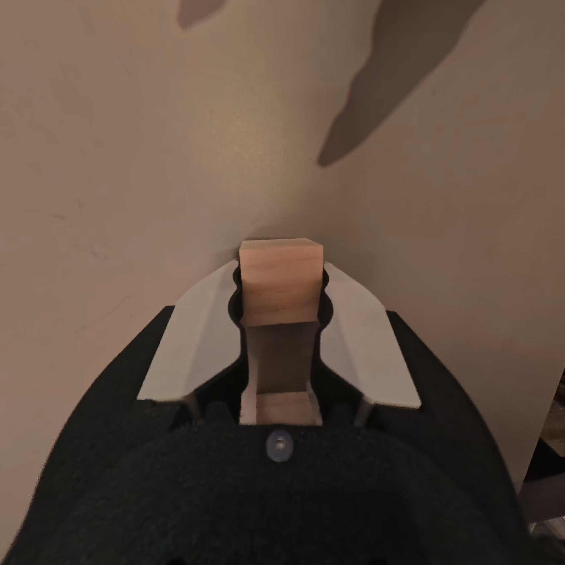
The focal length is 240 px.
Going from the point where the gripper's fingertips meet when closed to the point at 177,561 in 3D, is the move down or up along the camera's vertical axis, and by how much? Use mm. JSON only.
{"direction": "down", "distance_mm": 52}

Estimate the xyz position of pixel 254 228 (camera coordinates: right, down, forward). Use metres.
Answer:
(-0.017, -0.033, 0.142)

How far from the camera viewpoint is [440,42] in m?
0.124

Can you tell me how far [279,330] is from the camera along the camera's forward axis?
16.3 cm

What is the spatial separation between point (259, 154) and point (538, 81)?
16.4 cm

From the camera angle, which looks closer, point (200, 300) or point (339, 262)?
point (200, 300)

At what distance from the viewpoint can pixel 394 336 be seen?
8.1 centimetres

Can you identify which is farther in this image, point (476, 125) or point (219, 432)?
point (476, 125)

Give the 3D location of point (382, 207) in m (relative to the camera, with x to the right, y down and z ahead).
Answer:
(0.061, -0.047, 0.146)

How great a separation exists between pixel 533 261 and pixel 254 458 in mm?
225

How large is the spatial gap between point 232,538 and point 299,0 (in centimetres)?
19.3

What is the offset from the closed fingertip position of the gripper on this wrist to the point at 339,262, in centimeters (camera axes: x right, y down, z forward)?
(3.8, -0.3, 1.1)

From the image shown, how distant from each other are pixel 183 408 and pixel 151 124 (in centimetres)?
13.6

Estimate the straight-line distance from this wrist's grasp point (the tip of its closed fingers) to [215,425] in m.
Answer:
0.101

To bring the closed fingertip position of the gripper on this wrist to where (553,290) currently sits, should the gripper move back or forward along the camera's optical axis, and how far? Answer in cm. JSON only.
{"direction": "forward", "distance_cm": 3.3}

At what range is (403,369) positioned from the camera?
7.0 centimetres

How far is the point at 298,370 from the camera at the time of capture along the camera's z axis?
0.174 meters

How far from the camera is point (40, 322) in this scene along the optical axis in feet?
0.475

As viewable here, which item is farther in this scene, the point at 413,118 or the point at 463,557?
the point at 413,118

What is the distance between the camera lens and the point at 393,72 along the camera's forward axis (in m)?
0.126

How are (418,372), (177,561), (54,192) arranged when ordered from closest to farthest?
(177,561) → (418,372) → (54,192)

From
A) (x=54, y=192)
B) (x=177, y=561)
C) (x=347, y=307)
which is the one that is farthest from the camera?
(x=54, y=192)

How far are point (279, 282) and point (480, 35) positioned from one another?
0.169 meters

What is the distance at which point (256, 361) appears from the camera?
0.169 metres

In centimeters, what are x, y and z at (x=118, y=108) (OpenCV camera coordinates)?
(-8.2, -8.7, 11.9)

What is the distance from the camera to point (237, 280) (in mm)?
111

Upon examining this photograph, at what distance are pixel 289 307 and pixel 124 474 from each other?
0.083 meters
